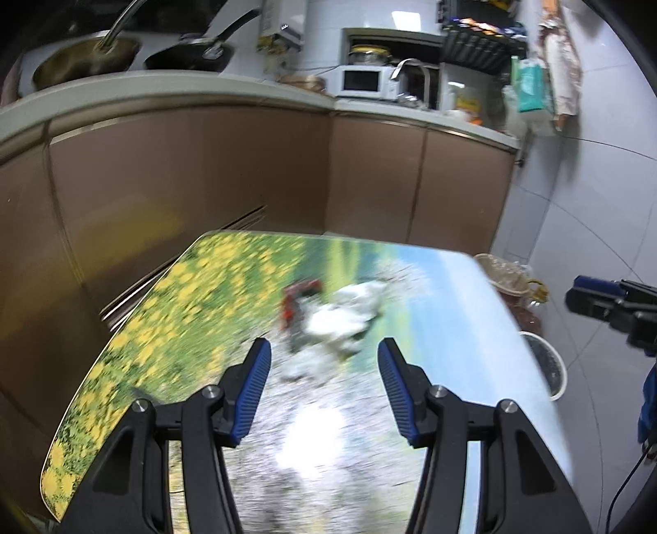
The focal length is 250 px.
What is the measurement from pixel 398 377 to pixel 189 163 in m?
0.536

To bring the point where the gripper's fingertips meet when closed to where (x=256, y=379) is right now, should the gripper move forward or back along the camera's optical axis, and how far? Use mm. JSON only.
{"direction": "back", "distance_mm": 40}

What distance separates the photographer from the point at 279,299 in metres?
0.344

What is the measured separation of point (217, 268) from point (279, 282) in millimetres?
117

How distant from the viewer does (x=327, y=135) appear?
107.2cm

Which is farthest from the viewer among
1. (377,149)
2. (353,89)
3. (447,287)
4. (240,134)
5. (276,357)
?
(353,89)

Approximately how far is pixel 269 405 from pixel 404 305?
0.750 ft

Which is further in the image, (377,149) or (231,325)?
(377,149)

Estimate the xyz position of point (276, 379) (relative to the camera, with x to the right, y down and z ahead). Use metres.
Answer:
(-0.049, 0.105, 0.240)

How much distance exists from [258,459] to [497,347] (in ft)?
1.046

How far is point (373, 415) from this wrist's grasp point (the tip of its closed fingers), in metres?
0.134

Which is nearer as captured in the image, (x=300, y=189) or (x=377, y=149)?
(x=300, y=189)

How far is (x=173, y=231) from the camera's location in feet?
1.473

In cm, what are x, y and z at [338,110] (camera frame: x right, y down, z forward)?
(6.6, -80.8, 103.3)

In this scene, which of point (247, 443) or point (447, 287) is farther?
point (447, 287)

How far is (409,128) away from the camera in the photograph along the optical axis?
0.973 m

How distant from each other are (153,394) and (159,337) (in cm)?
8.7

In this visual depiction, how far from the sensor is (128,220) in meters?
0.335

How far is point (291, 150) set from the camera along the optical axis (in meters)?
0.814

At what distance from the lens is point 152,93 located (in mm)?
268

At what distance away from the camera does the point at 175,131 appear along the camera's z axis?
1.189ft

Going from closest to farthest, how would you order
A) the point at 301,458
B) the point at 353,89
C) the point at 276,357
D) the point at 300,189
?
the point at 301,458 < the point at 276,357 < the point at 300,189 < the point at 353,89

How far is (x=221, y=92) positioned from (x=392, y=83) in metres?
1.327

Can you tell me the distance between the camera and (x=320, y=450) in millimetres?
180

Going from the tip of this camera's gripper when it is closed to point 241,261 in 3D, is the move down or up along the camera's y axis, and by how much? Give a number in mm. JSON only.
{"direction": "up", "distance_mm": 61}

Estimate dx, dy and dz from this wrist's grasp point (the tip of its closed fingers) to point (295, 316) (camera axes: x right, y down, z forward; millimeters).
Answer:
(-34, 11, 157)

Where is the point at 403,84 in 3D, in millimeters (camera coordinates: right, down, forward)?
(527, -1289, 1272)
